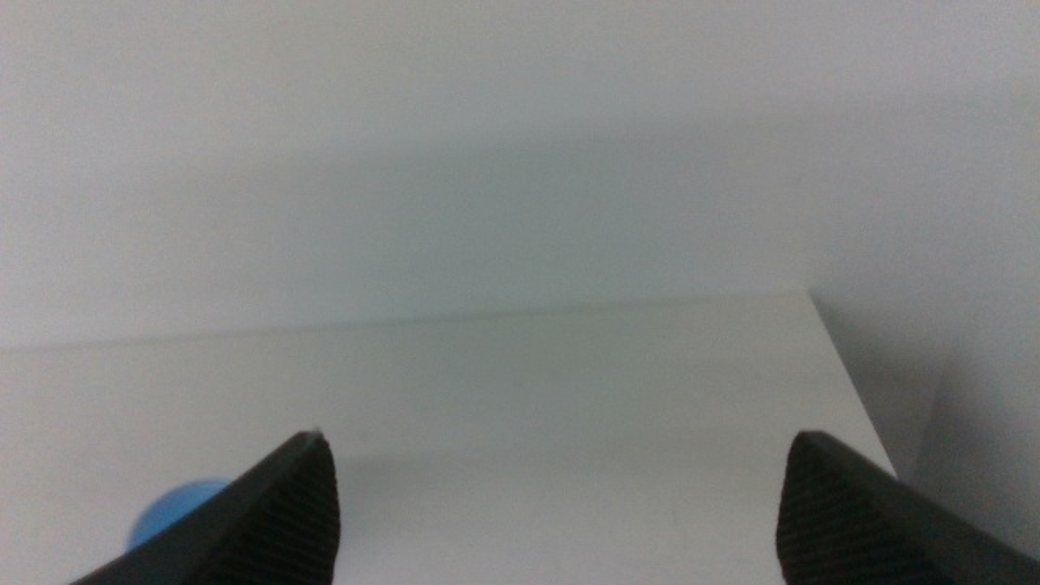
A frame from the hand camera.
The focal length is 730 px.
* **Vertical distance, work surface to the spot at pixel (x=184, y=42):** 10.9 inches
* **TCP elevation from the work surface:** 12.6 inches
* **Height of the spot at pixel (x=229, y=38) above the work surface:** 10.9 inches
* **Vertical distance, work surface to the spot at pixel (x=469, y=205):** 4.8 inches
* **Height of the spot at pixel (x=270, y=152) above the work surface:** 7.4 inches
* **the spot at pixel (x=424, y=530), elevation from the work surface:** 0.0 inches
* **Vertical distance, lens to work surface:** 16.3 inches
